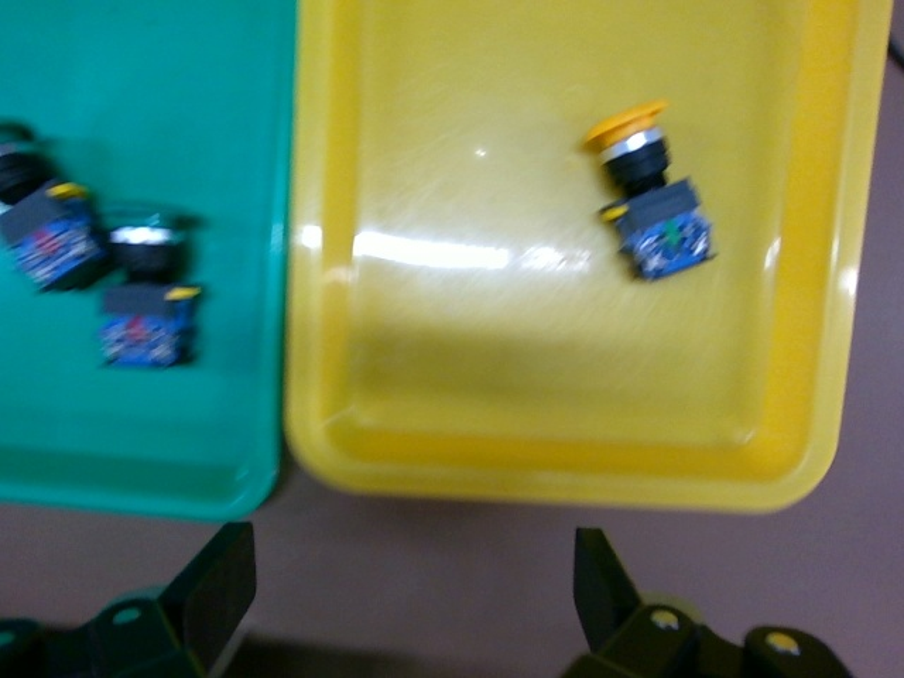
Determine whether the green tray located at <158, 102> is within 10 cm of the end-effector fingertips. Answer yes or no. -> No
Are my finger tips less than 20 cm off from the yellow tray located at <482, 352>? Answer yes or no. -> Yes
